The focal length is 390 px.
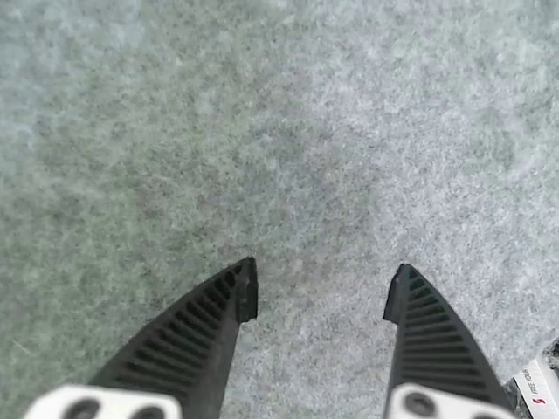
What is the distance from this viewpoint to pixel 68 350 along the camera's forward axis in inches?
4.60

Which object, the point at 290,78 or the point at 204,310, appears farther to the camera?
the point at 290,78

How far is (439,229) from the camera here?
15.7 cm

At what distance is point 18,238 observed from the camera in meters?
0.11

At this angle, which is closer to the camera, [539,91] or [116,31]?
[116,31]

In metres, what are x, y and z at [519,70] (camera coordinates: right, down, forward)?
(0.098, -0.059, 0.167)

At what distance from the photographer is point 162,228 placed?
0.12 m

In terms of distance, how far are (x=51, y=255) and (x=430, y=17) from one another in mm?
156

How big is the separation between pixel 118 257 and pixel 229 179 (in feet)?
0.14

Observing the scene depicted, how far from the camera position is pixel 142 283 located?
12.4 cm

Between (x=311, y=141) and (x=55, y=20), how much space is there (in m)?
0.09

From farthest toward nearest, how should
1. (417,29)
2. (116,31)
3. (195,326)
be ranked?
(417,29) → (116,31) → (195,326)

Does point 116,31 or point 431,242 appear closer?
point 116,31

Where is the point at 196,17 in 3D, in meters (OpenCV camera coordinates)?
(-0.029, -0.061, 0.126)

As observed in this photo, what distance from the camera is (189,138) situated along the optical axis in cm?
12.6

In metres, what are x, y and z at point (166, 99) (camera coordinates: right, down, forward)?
(-0.038, -0.034, 0.124)

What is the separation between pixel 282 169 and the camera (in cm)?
13.7

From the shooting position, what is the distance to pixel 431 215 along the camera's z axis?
0.16 m

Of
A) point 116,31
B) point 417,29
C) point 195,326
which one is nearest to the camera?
point 195,326

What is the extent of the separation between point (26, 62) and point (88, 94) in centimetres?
1.8

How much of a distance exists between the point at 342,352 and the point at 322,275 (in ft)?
0.10

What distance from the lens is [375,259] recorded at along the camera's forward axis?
0.488ft

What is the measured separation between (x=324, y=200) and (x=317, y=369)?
0.06 meters
